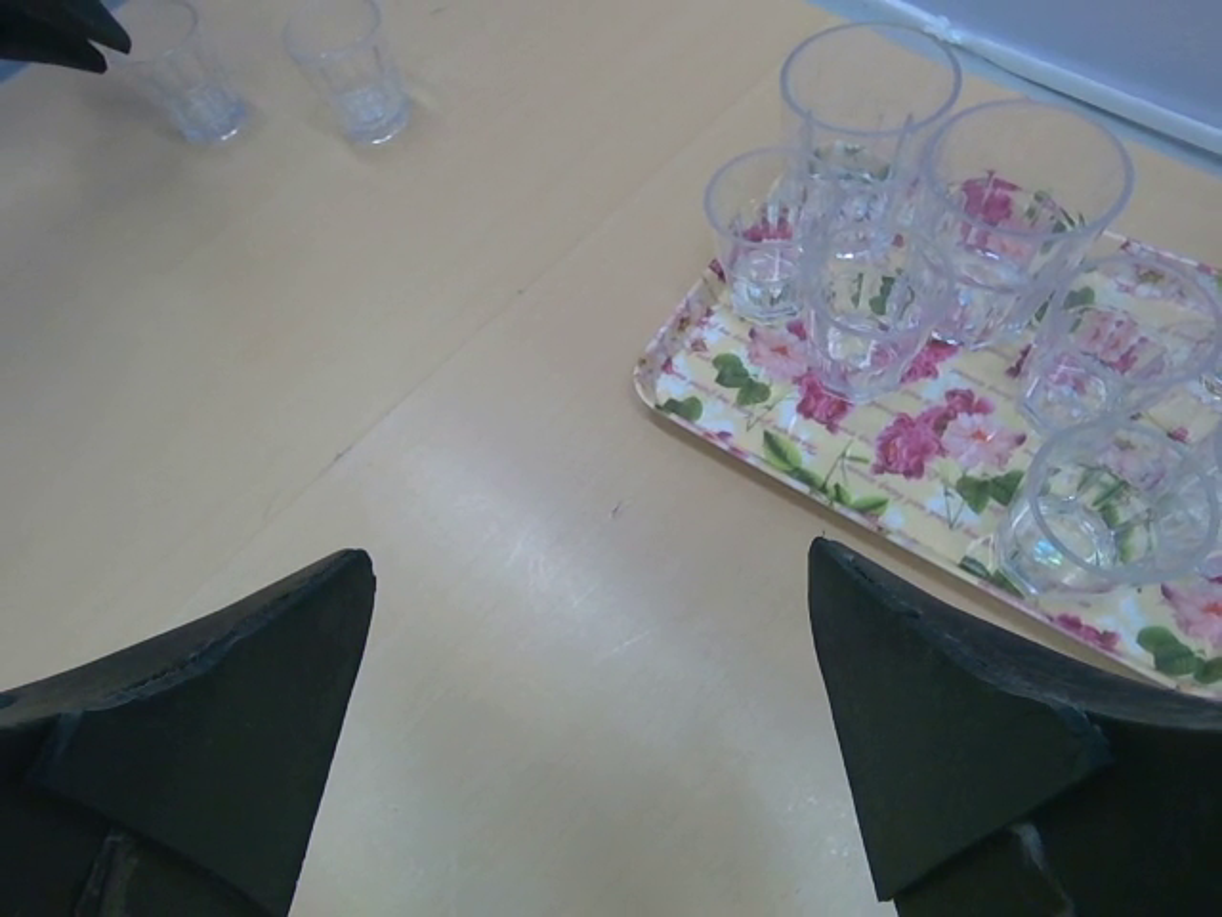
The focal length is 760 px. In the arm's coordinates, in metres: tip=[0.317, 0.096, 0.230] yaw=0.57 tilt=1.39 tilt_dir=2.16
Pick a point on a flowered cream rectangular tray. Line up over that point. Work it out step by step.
Flowered cream rectangular tray: at (923, 467)
Where the gripper would land: (654, 737)
Error right in the picture ≈ 0.133 m
Error up in the picture ≈ 0.119 m
Picture right, in the arm's axes = (cos(yaw), sin(yaw)) = (cos(0.57), sin(0.57)) = (0.842, 0.540)
Picture up, in the arm's axes = (-sin(yaw), cos(yaw)) = (-0.540, 0.842)
Move = error right · picture right + error up · picture up = 0.133 · (0.842, 0.540) + 0.119 · (-0.540, 0.842) = (0.048, 0.172) m
New position = tip + move = (0.317, 0.096) + (0.048, 0.172) = (0.365, 0.268) m
Length of the move = √(0.048² + 0.172²) = 0.179 m
Lined up already (within 0.02 m)? 0.179 ≥ 0.02, so no
